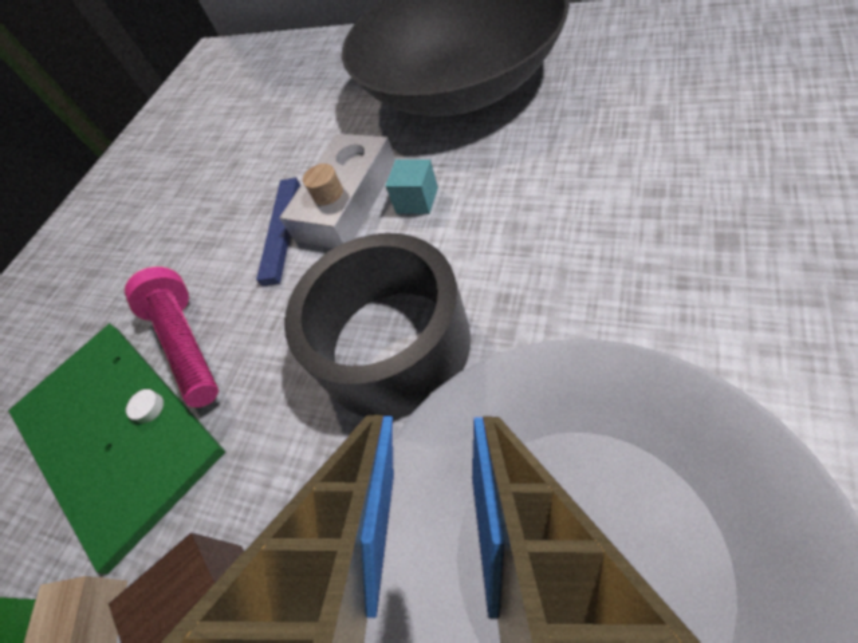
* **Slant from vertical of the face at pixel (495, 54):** 85°
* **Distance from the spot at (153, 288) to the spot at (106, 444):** 4.0 inches
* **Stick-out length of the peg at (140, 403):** 0.3 inches
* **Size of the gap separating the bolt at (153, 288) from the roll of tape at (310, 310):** 2.3 inches
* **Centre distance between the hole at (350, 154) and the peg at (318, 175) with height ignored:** 1.6 inches
